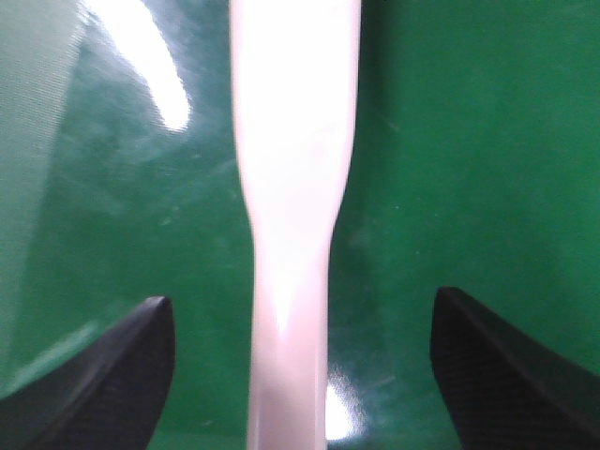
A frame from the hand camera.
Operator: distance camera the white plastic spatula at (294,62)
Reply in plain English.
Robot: It's roughly 14.1 centimetres from the lens.
